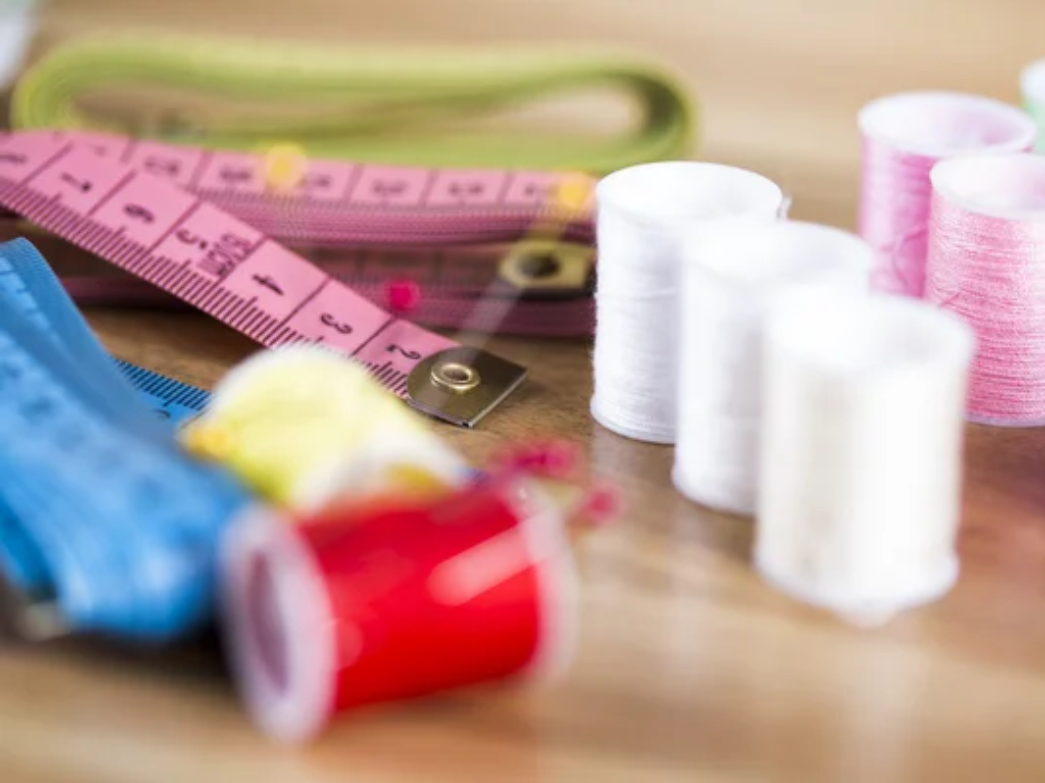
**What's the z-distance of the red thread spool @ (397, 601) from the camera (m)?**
0.303

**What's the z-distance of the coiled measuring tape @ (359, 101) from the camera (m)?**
0.475

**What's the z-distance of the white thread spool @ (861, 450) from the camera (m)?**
0.319

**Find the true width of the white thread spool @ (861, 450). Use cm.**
2.2

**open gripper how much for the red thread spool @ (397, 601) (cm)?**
2.0

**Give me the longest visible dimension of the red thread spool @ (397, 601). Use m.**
0.037

